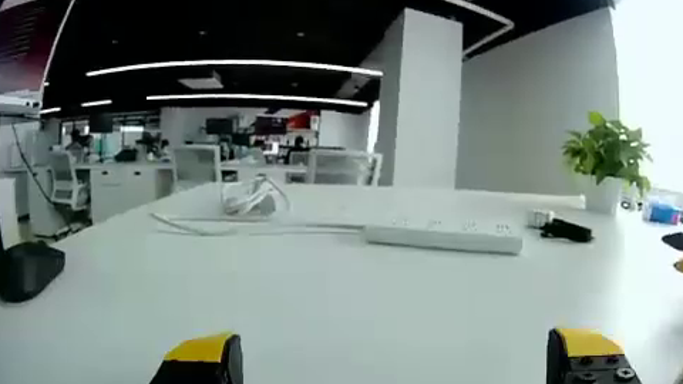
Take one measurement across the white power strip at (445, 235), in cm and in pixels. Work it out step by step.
Actual span ~ 20.1 cm
Edges: (363, 231), (521, 239)
Apparent span = sqrt((521 - 363)**2 + (239 - 231)**2) = 158 px
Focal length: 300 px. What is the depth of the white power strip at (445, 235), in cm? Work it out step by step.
Depth = focal length * actual span / apparent span = 300 * 20.1 / 158 = 38.2 cm
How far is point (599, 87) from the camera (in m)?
1.94
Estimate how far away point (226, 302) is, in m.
0.18
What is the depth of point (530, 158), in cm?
266.6
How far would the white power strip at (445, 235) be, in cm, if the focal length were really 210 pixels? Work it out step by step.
Depth = focal length * actual span / apparent span = 210 * 20.1 / 158 = 26.7 cm
